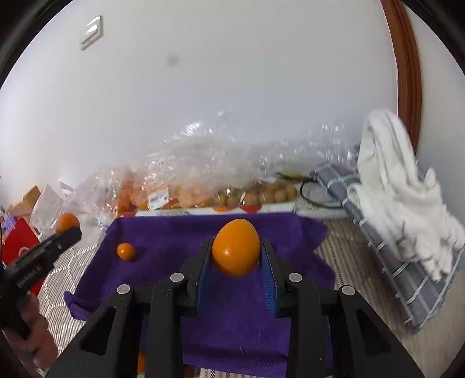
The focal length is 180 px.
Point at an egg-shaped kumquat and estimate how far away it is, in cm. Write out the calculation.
Position in the image: (235, 247)
Edges: (219, 230), (255, 266)
Span in the image = sqrt((255 - 219)**2 + (266 - 230)**2) = 51 px
True span ~ 3.1 cm
Distance = focal length * true span / span in the image = 180 * 3.1 / 51 = 10.9 cm
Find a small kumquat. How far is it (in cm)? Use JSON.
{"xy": [125, 251], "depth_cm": 24.5}
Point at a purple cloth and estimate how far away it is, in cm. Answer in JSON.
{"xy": [180, 233], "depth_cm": 28.7}
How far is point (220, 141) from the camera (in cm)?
32.2
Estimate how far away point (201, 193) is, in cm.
33.7
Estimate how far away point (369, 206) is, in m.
0.189
